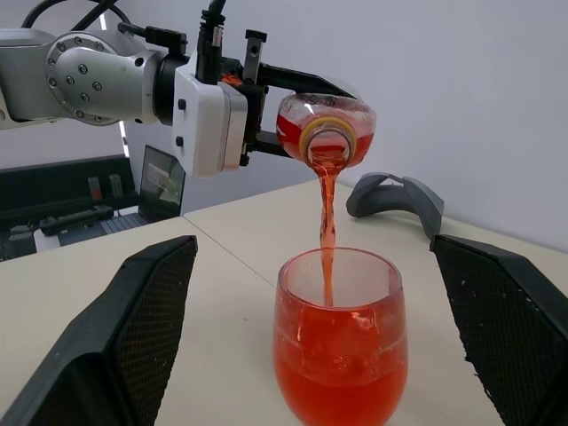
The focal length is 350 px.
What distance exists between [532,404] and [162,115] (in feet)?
0.80

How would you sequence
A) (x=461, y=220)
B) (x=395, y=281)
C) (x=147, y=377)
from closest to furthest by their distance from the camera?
(x=147, y=377)
(x=395, y=281)
(x=461, y=220)

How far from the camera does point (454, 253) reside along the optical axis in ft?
0.29

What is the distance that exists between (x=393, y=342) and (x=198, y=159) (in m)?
0.14

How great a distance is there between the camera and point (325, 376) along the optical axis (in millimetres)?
168

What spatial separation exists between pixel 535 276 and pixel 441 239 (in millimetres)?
30

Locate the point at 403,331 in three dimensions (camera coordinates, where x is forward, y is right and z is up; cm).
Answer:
(18.5, 6.6, -6.2)

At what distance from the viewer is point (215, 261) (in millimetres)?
515

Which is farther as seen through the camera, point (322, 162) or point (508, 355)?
point (322, 162)

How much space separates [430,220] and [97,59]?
50.6 cm

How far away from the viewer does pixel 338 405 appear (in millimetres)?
169

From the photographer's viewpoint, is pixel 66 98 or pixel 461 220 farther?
pixel 461 220

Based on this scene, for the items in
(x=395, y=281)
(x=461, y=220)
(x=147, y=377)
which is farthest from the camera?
(x=461, y=220)

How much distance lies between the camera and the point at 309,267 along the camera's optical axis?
20.3 cm

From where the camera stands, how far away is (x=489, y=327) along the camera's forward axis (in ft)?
0.25

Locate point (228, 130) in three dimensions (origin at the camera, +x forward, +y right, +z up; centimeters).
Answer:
(19.8, -2.7, 4.6)

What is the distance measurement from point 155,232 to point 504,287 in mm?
610

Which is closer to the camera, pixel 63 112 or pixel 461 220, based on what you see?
pixel 63 112

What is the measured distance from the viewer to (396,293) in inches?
6.97

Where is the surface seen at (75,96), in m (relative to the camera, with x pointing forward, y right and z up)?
(0.238, -0.136, 0.079)

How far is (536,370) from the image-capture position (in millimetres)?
62

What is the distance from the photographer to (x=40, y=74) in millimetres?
234

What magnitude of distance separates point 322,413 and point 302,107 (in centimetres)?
17.0
